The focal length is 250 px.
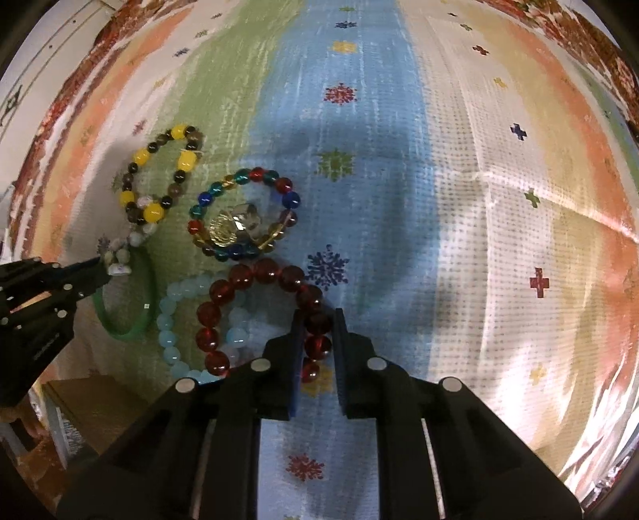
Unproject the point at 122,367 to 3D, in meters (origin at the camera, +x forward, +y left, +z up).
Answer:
(0.128, 0.151, -0.083)

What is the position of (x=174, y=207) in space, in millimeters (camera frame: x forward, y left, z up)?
(141, 97, 35)

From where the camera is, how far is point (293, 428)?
111 mm

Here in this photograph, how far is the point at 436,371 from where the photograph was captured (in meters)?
0.107

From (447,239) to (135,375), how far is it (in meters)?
0.224

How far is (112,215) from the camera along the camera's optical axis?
14.8 cm

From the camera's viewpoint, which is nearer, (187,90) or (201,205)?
(201,205)

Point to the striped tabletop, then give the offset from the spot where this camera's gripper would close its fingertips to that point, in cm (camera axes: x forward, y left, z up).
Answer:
(459, 200), offset (-0.9, -7.9, 7.0)

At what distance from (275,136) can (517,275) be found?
0.172 m

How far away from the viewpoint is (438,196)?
122 millimetres

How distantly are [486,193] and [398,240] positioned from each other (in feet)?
0.221

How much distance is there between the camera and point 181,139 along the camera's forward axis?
150mm

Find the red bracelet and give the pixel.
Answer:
(256, 276)

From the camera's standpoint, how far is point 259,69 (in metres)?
0.152

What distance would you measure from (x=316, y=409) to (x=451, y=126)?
188mm

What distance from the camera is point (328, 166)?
131 mm

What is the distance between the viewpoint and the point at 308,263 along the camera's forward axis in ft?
0.411

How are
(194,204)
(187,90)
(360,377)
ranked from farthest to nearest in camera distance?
(187,90)
(194,204)
(360,377)

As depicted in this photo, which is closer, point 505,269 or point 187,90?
point 505,269
